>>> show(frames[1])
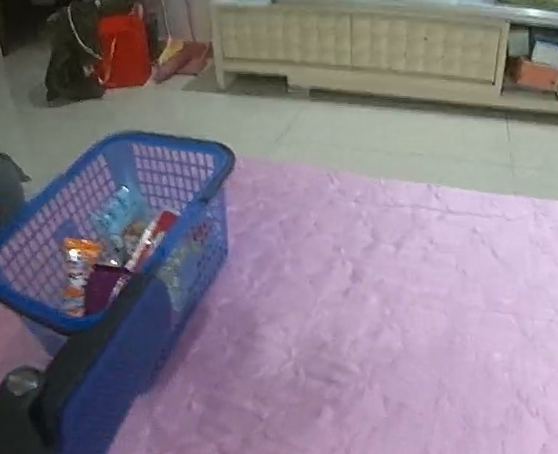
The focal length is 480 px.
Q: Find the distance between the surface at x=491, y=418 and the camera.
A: 1.2ft
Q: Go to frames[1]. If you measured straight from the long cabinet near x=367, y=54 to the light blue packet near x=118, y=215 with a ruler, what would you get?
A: 4.6ft
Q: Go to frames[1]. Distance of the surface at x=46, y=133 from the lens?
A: 6.0ft
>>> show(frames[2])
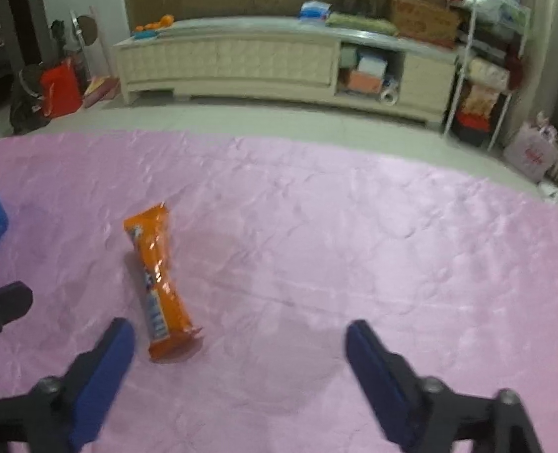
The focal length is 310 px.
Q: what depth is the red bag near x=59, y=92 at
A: 4.5ft
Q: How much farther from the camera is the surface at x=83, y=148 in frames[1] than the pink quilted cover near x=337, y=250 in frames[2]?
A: 4.8ft
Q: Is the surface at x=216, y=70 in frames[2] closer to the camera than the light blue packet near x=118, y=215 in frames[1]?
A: No
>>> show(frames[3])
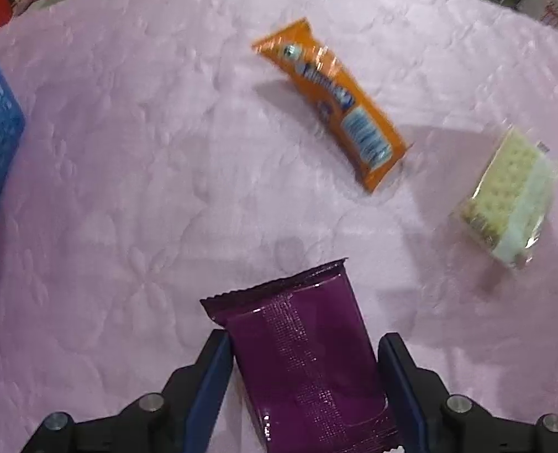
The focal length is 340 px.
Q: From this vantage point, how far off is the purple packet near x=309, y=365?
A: 0.3ft
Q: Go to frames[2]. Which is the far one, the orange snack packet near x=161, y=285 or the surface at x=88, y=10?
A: The surface at x=88, y=10
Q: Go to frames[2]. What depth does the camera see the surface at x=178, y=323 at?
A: 0.5ft
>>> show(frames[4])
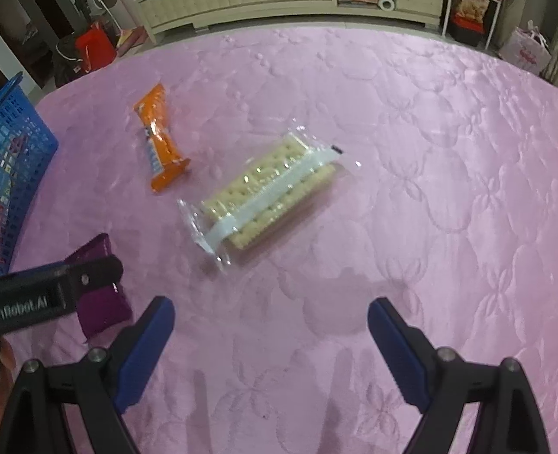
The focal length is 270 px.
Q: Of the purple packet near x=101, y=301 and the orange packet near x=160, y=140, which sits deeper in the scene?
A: The orange packet
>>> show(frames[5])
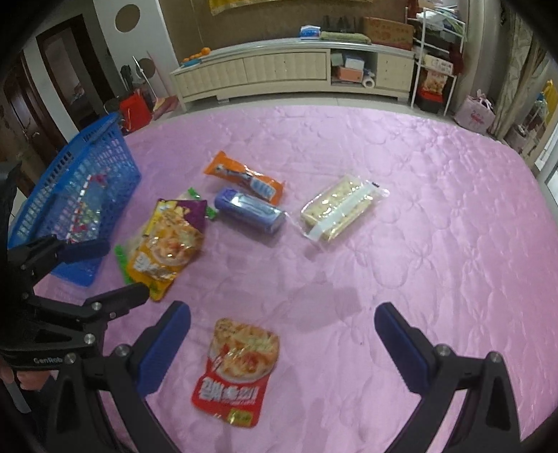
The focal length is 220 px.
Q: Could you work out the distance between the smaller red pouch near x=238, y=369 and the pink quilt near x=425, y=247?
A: 0.7ft
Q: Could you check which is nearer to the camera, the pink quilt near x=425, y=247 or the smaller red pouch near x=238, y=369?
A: The smaller red pouch
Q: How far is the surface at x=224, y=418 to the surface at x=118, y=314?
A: 0.4ft
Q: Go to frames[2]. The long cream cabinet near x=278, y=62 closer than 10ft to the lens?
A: Yes
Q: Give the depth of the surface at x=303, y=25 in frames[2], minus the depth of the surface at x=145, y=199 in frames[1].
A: 2.0ft
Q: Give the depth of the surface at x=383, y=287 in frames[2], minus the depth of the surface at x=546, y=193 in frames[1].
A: -3.4ft
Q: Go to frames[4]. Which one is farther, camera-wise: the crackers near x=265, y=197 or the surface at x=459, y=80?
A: The surface at x=459, y=80
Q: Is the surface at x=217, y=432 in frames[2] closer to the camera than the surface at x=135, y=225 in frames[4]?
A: Yes
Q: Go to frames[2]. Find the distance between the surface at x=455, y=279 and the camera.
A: 0.7ft
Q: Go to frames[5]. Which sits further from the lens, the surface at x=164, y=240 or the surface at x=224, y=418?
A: The surface at x=164, y=240
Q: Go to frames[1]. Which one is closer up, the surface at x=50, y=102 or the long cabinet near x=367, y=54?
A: The long cabinet near x=367, y=54
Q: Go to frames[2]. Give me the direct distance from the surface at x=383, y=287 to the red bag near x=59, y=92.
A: 6.7ft
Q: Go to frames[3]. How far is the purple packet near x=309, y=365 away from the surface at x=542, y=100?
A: 1.0ft
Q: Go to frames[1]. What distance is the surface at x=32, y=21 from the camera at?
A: 10.6ft
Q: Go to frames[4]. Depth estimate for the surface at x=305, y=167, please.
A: 0.6ft
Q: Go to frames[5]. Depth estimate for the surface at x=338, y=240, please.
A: 0.7ft
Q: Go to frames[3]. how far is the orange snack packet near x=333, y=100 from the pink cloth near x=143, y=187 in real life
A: 0.4ft
